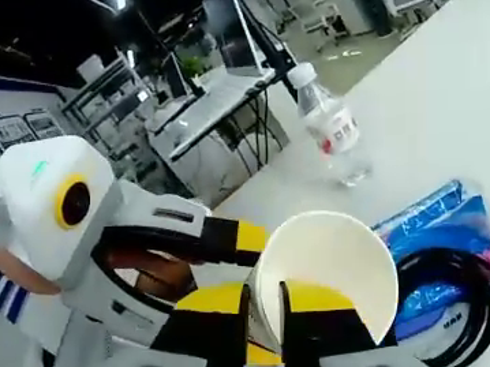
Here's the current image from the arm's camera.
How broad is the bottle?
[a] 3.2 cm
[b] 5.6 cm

[b] 5.6 cm

